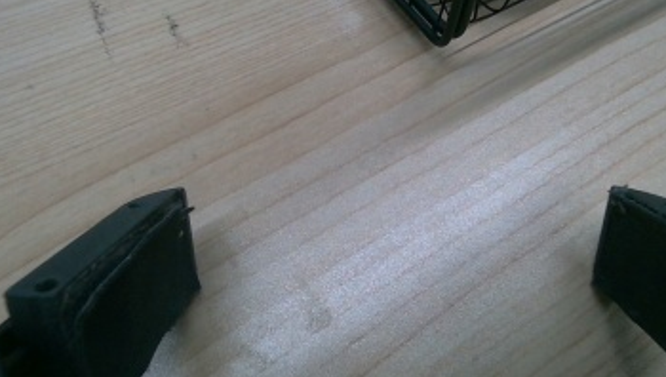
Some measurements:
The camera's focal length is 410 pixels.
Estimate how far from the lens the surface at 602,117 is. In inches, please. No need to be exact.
Roughly 4in.
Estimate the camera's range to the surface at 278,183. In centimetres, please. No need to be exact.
11cm, roughly.
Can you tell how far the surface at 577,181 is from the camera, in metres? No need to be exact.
The surface at 577,181 sits about 0.11m away.
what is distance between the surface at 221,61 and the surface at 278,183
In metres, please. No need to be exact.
0.05m or so.
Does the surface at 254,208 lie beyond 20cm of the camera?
no
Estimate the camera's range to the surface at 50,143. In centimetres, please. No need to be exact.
12cm or so.
